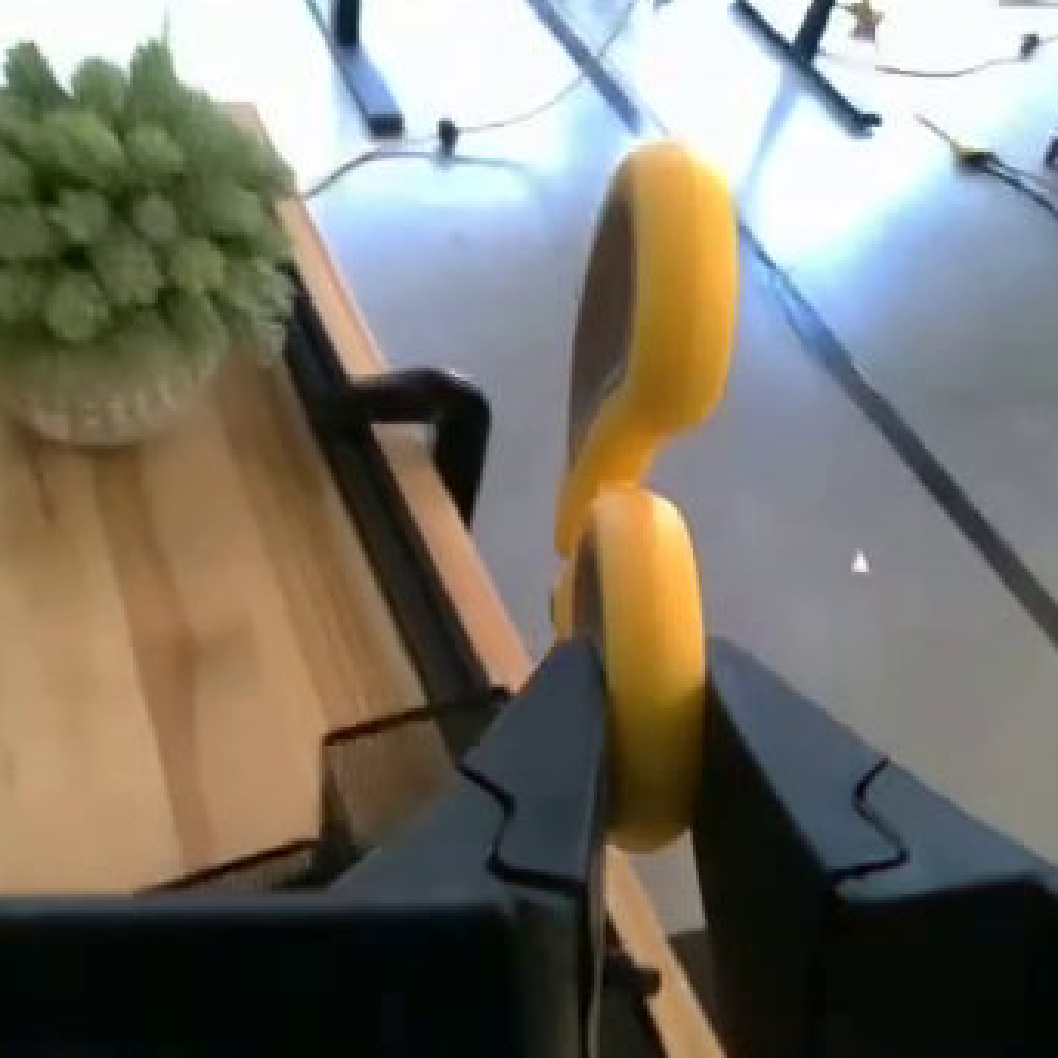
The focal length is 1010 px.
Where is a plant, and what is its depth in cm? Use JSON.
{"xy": [85, 242], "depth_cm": 33.9}
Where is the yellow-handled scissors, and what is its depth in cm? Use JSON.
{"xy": [657, 310], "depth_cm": 10.1}
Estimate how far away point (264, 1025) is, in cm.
3.5
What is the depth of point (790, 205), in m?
2.41
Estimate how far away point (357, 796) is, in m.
0.24
